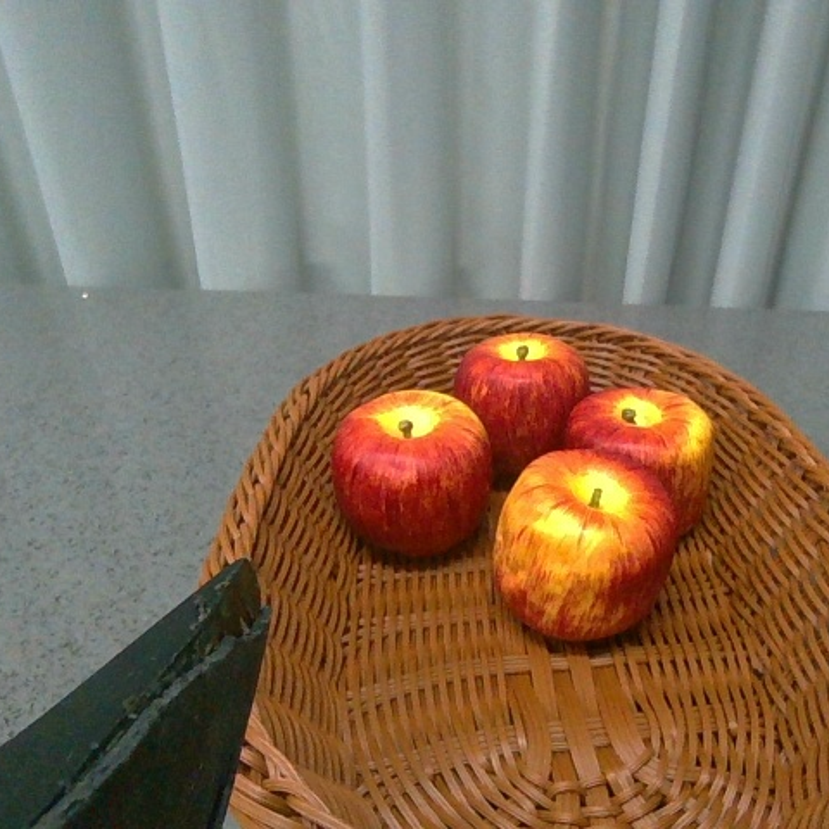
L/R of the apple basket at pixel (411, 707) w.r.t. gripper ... left
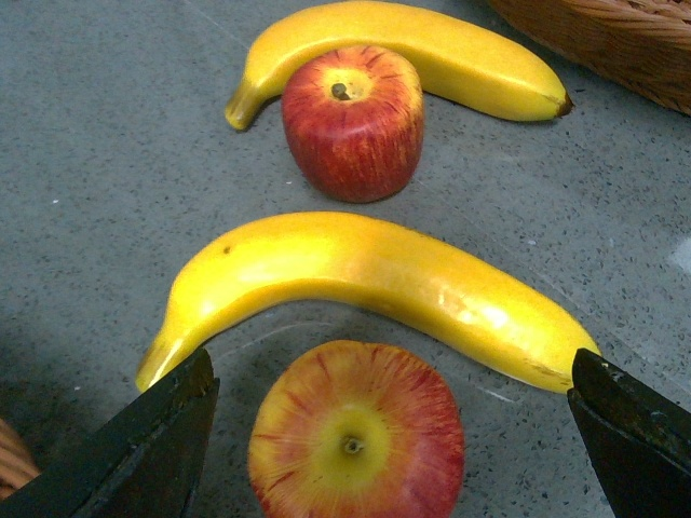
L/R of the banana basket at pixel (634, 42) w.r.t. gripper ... right
